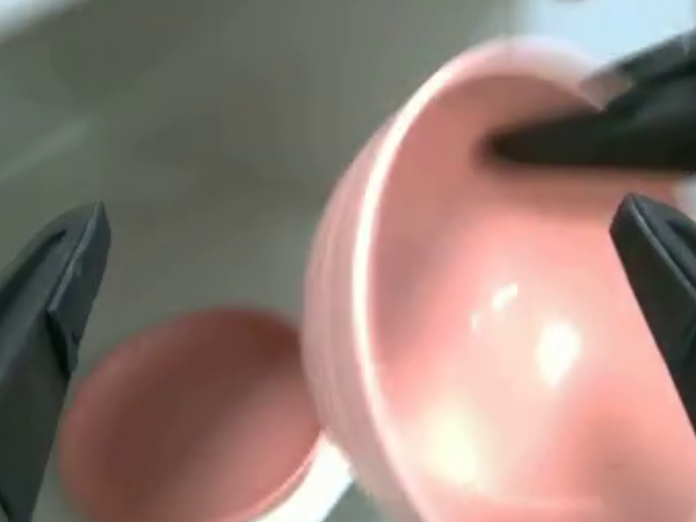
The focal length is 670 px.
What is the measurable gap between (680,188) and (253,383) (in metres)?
0.272

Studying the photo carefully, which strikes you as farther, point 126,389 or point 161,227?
point 161,227

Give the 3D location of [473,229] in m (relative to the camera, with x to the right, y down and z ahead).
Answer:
(0.042, -0.010, 0.228)

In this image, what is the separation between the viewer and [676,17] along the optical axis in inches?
13.39

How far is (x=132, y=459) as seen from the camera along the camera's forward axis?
37.0 cm

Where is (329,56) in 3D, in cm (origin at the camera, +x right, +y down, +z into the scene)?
(-1.2, -13.5, 44.9)

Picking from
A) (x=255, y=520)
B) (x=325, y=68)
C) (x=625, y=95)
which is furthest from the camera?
(x=325, y=68)

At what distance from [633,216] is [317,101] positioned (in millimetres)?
375

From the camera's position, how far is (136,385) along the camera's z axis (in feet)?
1.315

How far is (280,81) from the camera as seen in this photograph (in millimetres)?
484

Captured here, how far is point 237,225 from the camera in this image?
0.553 m

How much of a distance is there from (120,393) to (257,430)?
86mm

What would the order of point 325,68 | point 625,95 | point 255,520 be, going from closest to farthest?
point 625,95, point 255,520, point 325,68

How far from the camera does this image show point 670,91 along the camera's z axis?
0.640 feet

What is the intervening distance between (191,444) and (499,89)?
0.892 feet

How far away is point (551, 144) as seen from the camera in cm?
20.4

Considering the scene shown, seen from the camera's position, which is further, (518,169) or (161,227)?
(161,227)

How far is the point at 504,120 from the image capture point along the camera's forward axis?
0.687ft

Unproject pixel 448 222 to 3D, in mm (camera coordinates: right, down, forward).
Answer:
(33, -12, 226)

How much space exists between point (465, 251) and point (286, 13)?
277 millimetres

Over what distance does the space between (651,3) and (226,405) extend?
31.3cm

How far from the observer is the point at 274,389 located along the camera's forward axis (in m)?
0.404
